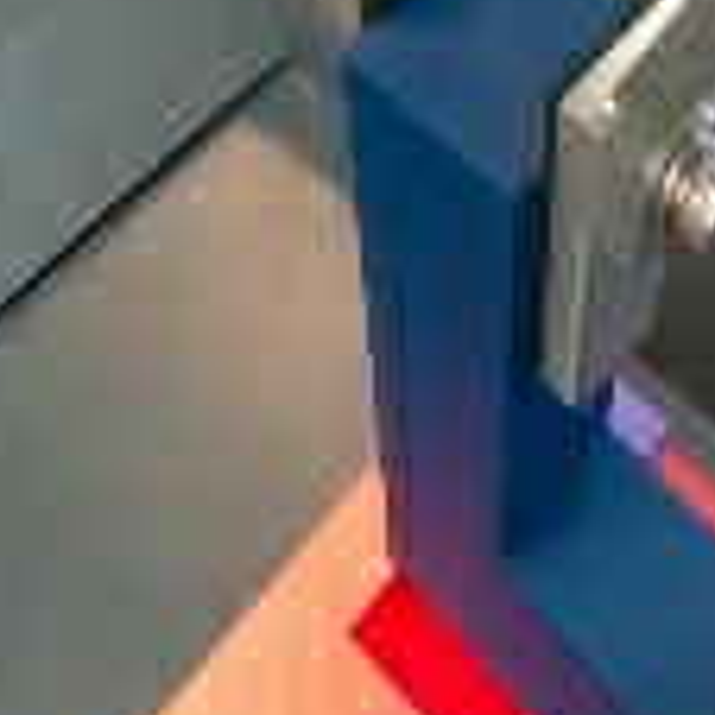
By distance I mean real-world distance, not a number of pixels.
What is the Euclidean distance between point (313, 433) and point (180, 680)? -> 0.108 meters.
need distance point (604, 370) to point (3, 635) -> 0.364 meters.
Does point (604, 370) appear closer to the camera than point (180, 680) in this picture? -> Yes.
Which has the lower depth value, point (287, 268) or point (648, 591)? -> Point (648, 591).
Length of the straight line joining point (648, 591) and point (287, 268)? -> 0.376 meters.
